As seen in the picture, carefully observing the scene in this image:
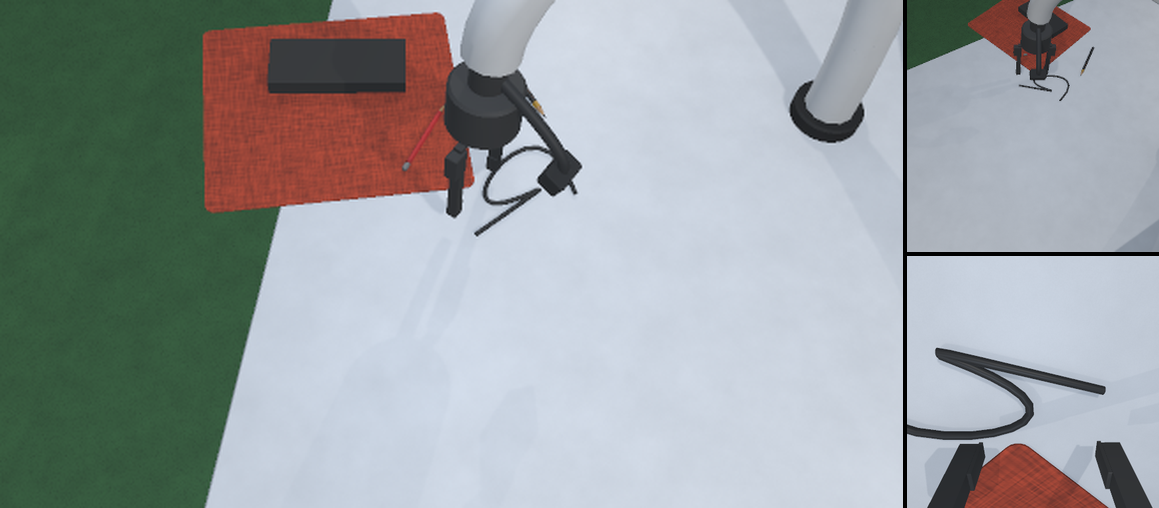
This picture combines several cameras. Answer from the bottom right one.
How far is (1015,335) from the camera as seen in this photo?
0.12 meters

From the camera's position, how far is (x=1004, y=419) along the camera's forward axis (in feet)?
0.47

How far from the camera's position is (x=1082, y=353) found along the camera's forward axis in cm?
12.4

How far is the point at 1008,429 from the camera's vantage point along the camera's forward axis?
0.14 m

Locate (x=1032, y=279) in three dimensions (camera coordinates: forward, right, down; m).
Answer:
(0.107, 0.000, -0.054)

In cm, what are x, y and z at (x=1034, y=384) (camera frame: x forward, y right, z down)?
(13.3, 0.1, 0.2)

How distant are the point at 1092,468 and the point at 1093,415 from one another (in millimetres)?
53

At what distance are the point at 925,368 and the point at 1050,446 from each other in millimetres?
101

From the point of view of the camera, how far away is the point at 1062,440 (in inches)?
6.02

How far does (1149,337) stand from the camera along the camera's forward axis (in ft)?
0.40

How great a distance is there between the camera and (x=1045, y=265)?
0.10m

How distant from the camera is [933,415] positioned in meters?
0.14

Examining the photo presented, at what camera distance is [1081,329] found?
11.8 centimetres

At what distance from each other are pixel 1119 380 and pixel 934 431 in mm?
129

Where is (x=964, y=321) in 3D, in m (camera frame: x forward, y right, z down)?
(0.116, -0.038, -0.033)

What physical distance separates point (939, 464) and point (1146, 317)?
176 mm

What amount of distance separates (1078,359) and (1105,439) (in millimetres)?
69

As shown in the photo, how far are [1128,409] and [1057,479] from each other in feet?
0.27
